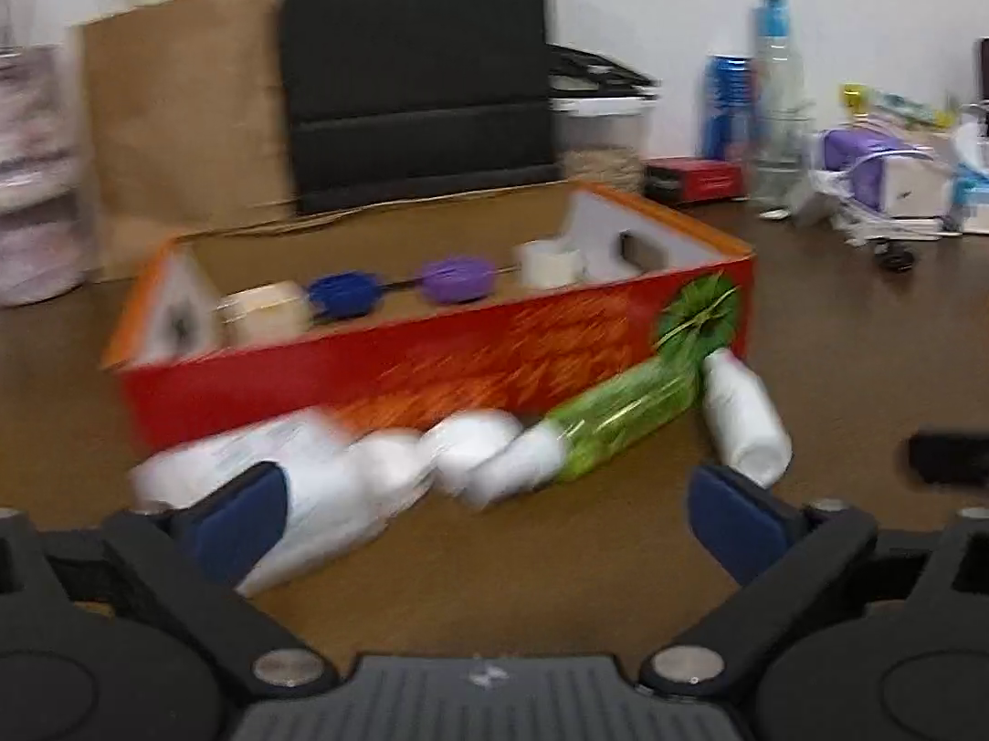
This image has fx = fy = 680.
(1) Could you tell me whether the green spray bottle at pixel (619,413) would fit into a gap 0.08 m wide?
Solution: Yes
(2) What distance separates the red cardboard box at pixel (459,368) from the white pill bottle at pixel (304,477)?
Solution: Roughly 0.100 m
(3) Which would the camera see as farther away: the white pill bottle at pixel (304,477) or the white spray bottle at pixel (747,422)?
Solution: The white spray bottle
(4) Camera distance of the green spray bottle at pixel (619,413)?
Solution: Roughly 0.302 m
